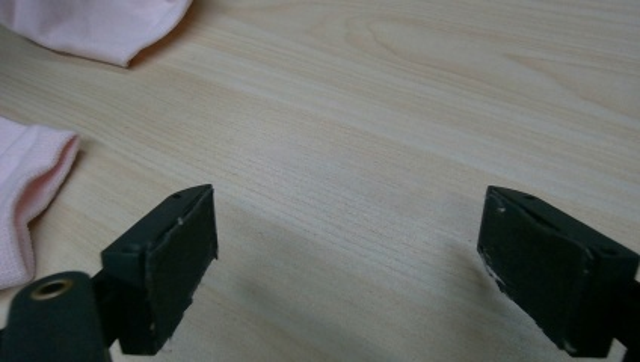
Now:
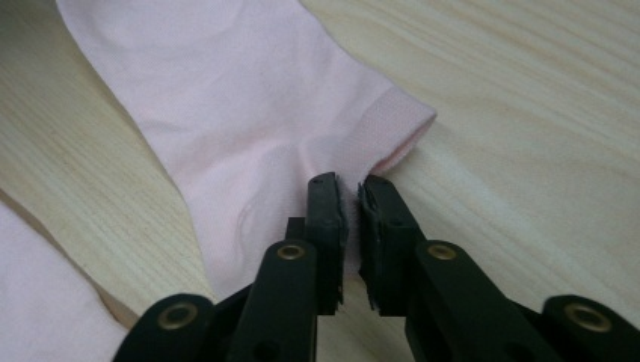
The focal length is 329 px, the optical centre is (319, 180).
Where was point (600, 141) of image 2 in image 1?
out of view
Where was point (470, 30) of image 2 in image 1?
out of view
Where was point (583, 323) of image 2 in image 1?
on the gripper
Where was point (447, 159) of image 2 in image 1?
[221, 18]
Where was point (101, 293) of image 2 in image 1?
out of view
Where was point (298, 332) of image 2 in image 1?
on the gripper
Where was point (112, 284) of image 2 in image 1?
out of view
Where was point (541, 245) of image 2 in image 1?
[274, 40]
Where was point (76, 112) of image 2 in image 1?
out of view
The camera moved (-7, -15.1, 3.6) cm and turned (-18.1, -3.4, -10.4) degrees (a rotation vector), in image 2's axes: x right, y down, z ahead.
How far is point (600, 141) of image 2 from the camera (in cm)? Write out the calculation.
Same point in image 1: out of view, so can't triangulate
Depth by eye ≈ 11.6 cm
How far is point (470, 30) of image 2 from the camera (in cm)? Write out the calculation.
Same point in image 1: out of view, so can't triangulate
Depth by eye ≈ 13.0 cm
